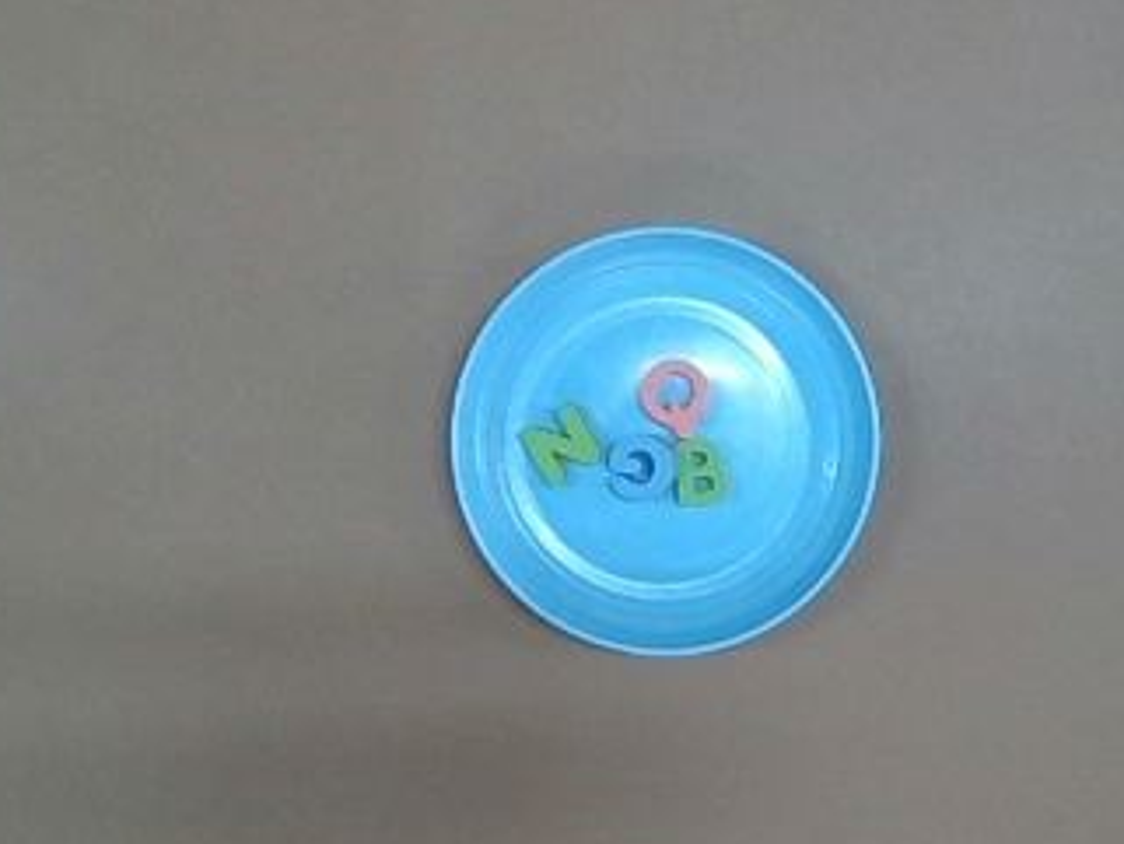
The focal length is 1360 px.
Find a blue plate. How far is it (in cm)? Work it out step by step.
Pixel: (667, 418)
Opposite edges: (453, 441), (877, 441)
Apparent size = 877 - 453 = 424 px
Physical size ≈ 19.6 cm
Depth = focal length · physical size / apparent size = 1360 · 19.6 / 424 = 62.9 cm
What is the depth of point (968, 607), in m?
0.652
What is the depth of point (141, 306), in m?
0.644
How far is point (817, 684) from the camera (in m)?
0.652
